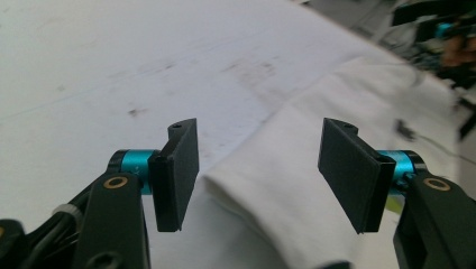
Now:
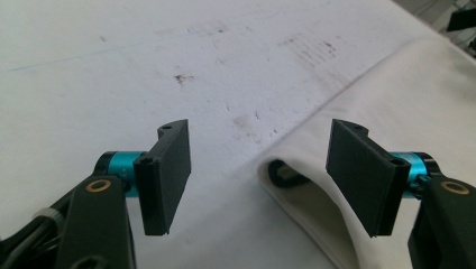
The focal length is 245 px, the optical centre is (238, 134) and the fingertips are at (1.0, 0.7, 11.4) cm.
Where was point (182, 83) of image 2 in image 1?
[136, 116]
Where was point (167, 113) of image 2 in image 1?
[124, 143]
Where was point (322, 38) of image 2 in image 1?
[261, 60]
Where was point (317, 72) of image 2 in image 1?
[257, 90]
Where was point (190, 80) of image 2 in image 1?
[143, 112]
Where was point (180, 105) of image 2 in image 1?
[135, 135]
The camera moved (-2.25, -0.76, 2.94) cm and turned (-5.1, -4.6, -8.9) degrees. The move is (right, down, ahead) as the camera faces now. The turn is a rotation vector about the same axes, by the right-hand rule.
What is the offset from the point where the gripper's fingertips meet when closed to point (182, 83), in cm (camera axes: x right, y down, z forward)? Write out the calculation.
Match in image 1: (136, 116)
Lens distortion: small
With the camera's turn undone = (136, 116) rotated by (5.1, 4.6, 8.9) degrees = (163, 81)
Disparity in x = 163 - 182 = -19 px
Pixels from centre = 163 - 238 = -75 px
Depth = (focal length * move right - pixels from centre * move ahead) / disparity = (245 * (-2.25) - (-75) * 2.94) / (-19) = (-551.25 - (-220.5)) / (-19) = -330.75 / (-19) = 17.4 cm
Right of the camera = (x - centre x) * depth / focal length = (182 - 238) * 17.4 / 245 = -4.0 cm
Down from the camera = (y - centre y) * depth / focal length = (83 - 134) * 17.4 / 245 = -3.6 cm
From the fingertips = (right, down, depth) - fingertips = (-4.0, -3.6, 17.4) - (1.0, 0.7, 11.4) = (-5.0, -4.3, 6.0) cm
Is that point where the fingertips would close? no
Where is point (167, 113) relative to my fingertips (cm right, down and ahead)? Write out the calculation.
Match in image 1: (124, 143)
Lens distortion: small
With the camera's turn undone = (124, 143) rotated by (5.1, 4.6, 8.9) degrees = (148, 106)
Disparity in x = 148 - 167 = -19 px
Pixels from centre = 148 - 238 = -90 px
Depth = (focal length * move right - pixels from centre * move ahead) / disparity = (245 * (-2.25) - (-90) * 2.94) / (-19) = (-551.25 - (-264.6)) / (-19) = -286.65 / (-19) = 15.1 cm
Right of the camera = (x - centre x) * depth / focal length = (167 - 238) * 15.1 / 245 = -4.4 cm
Down from the camera = (y - centre y) * depth / focal length = (113 - 134) * 15.1 / 245 = -1.3 cm
From the fingertips = (right, down, depth) - fingertips = (-4.4, -1.3, 15.1) - (1.0, 0.7, 11.4) = (-5.4, -2.0, 3.7) cm
Is that point where the fingertips would close? no
